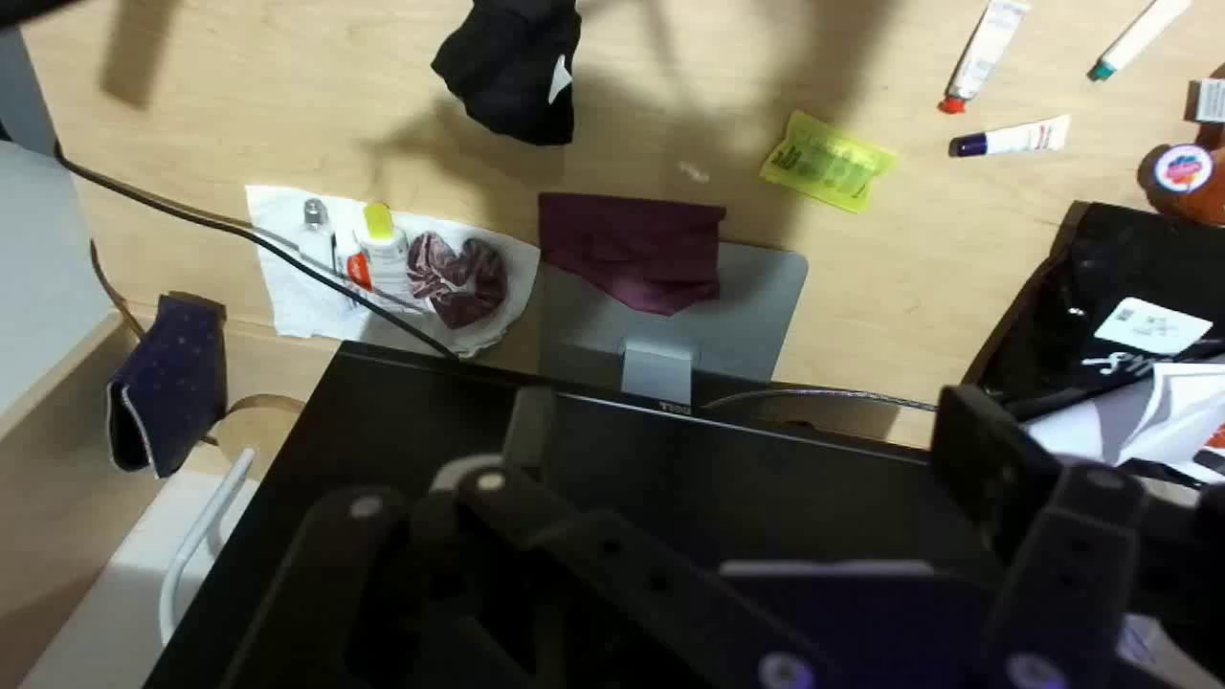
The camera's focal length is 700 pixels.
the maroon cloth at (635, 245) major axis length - 0.164 meters.
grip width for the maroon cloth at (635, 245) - 0.097 meters.
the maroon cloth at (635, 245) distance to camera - 0.650 meters.
